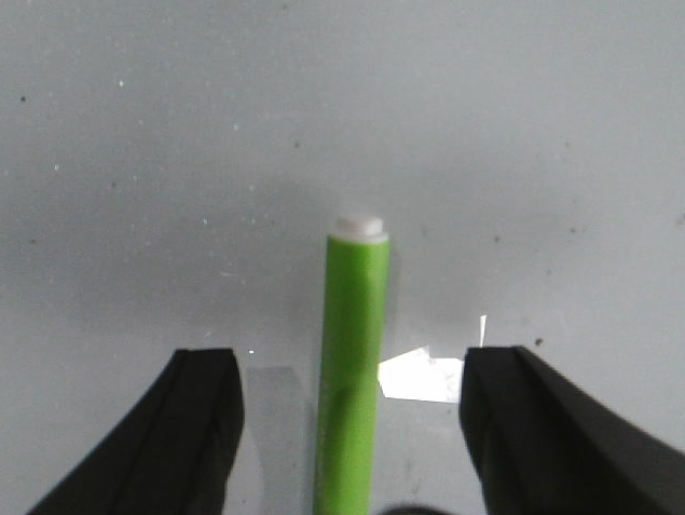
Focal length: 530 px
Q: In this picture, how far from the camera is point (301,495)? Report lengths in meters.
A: 0.155
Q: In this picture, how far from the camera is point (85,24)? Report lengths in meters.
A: 0.128
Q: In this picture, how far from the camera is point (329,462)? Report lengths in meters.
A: 0.149
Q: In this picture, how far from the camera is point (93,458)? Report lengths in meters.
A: 0.078
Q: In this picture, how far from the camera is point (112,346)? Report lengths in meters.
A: 0.144
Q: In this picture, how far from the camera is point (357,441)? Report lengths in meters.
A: 0.147
